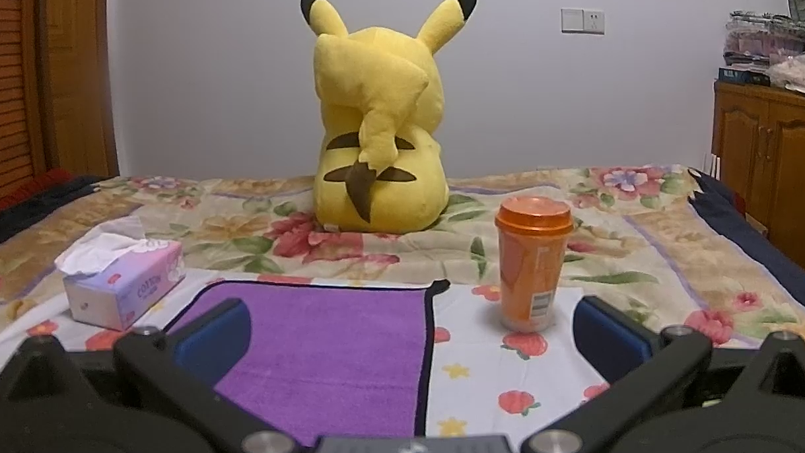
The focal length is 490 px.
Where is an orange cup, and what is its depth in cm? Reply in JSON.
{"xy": [535, 228], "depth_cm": 45.9}
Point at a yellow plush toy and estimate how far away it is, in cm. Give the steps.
Position in the image: (380, 178)
Edges: (389, 30), (395, 232)
Span in the image = √((395 - 389)² + (232 - 30)²) = 202 px
True span ≈ 35.1 cm
Distance from the camera = focal length · true span / span in the image = 490 · 35.1 / 202 = 85.1 cm
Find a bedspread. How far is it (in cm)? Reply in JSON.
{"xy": [641, 249], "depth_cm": 72.5}
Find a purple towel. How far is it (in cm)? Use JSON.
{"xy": [337, 360], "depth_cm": 44.4}
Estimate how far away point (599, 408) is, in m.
0.06
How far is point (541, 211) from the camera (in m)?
0.47
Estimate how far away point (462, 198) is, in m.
1.00
